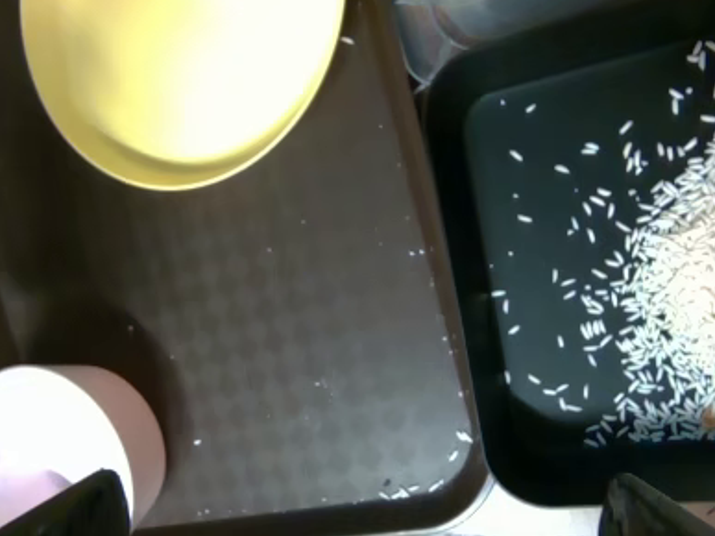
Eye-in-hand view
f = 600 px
If you stood in front of the camera facing into its lens, which hand would be on the side of the white paper cup: right or left?
right
Would taping a card over the left half of the image leave the white paper cup mostly uncovered?
no
Bucketing x into two bins where bin 0 is the left half, which does the part of the shallow black tray at (x=593, y=67) fall in, column 0 or column 1?
column 1
